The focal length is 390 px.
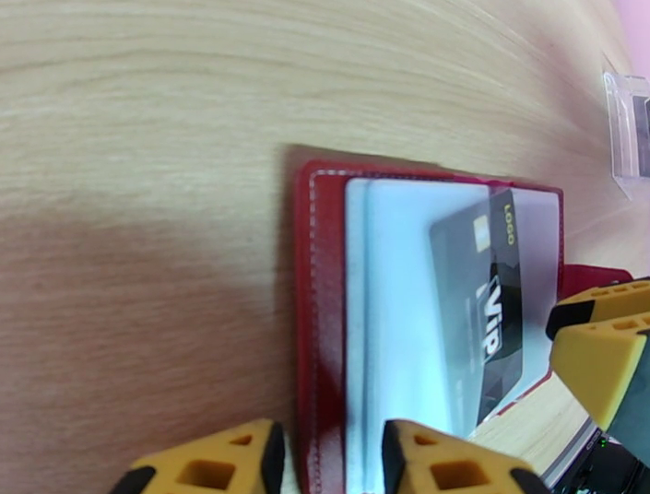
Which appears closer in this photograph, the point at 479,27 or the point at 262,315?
the point at 262,315

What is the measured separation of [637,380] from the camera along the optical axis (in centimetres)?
8.7

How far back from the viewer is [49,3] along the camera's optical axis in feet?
0.177

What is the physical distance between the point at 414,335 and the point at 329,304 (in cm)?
2.9

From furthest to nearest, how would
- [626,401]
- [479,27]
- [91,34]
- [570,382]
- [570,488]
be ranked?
[570,488], [479,27], [570,382], [626,401], [91,34]

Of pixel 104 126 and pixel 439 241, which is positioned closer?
pixel 104 126

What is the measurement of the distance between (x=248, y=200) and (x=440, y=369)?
77 mm

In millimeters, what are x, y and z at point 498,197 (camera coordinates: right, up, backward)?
(62, 17, -128)

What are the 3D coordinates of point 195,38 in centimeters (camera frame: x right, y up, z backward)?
(-3.0, 4.8, -7.6)

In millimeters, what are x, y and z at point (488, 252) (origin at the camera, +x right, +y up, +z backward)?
(56, -2, -125)

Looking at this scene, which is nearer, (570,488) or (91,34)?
(91,34)

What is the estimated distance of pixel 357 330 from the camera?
9.7cm

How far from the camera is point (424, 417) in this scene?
0.112 m

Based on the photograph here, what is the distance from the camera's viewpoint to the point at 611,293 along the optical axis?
0.458 ft

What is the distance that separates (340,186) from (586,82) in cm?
26.1

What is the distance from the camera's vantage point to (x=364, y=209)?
0.095 m

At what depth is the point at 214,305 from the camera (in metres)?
0.084

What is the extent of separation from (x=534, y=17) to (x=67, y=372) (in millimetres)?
263

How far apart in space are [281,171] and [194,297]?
1.40 inches

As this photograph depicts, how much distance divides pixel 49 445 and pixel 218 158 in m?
0.079

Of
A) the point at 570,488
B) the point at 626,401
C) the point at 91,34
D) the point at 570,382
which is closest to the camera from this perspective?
the point at 91,34

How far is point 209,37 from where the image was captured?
0.077 meters

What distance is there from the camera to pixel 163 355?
77mm
